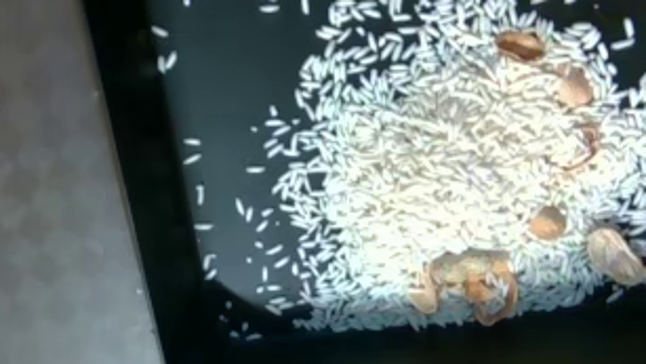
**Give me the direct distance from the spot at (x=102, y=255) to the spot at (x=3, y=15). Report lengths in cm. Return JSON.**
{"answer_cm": 9.5}

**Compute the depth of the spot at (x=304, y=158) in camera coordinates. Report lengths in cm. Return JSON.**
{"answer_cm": 25.1}

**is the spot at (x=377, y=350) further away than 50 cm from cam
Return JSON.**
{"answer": false}

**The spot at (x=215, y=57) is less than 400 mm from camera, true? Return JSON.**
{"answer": true}

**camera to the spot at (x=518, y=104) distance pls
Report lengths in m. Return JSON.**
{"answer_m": 0.244}

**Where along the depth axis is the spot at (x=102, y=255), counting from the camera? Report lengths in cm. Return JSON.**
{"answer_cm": 25.9}

